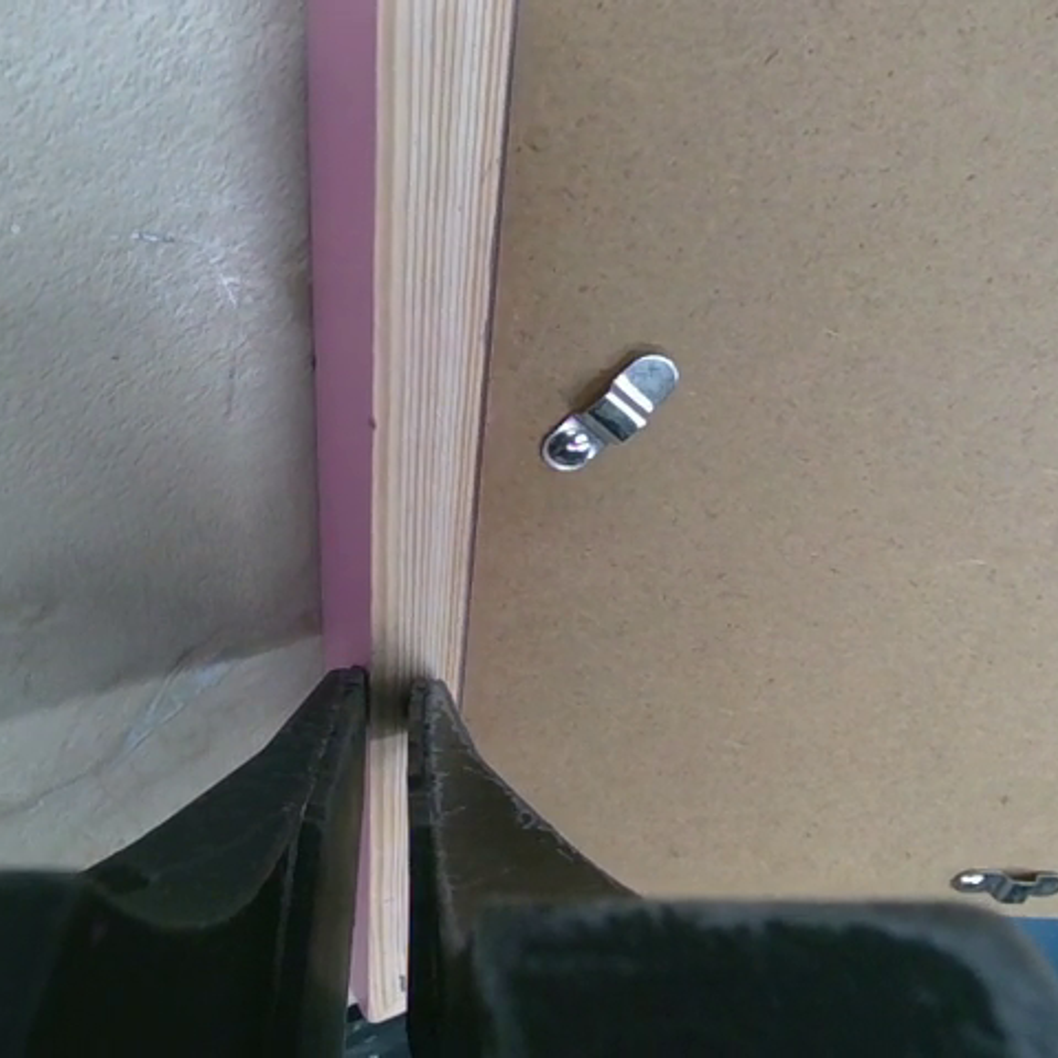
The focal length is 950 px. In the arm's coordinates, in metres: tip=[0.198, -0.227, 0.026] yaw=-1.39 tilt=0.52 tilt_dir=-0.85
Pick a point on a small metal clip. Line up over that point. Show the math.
Small metal clip: at (596, 428)
Going straight down, the gripper lands at: (345, 629)
Gap right in the image ≈ 0.034 m
Gap up in the image ≈ 0.040 m
Image right, in the arm's axes = (cos(yaw), sin(yaw)) = (cos(-1.39), sin(-1.39)) = (0.180, -0.984)
Image up, in the arm's axes = (-sin(yaw), cos(yaw)) = (0.984, 0.180)
Move = gap right * image right + gap up * image up = 0.034 * (0.180, -0.984) + 0.040 * (0.984, 0.180) = (0.045, -0.026) m
New position = tip + move = (0.198, -0.227) + (0.045, -0.026) = (0.243, -0.253) m
Distance to move = sqrt(0.045^2 + (-0.026)^2) = 0.052 m
Already lined up (within 0.02 m)? 0.052 >= 0.02, so no
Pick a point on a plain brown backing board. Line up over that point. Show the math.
Plain brown backing board: at (913, 629)
Going straight down, the gripper lands at: (345, 629)
Gap right in the image ≈ 0.095 m
Gap up in the image ≈ -0.004 m
Image right, in the arm's axes = (cos(yaw), sin(yaw)) = (cos(-1.39), sin(-1.39)) = (0.180, -0.984)
Image up, in the arm's axes = (-sin(yaw), cos(yaw)) = (0.984, 0.180)
Move = gap right * image right + gap up * image up = 0.095 * (0.180, -0.984) + (-0.004) * (0.984, 0.180) = (0.013, -0.094) m
New position = tip + move = (0.198, -0.227) + (0.013, -0.094) = (0.211, -0.321) m
Distance to move = sqrt(0.013^2 + (-0.094)^2) = 0.095 m
Already lined up (within 0.02 m)? 0.095 >= 0.02, so no
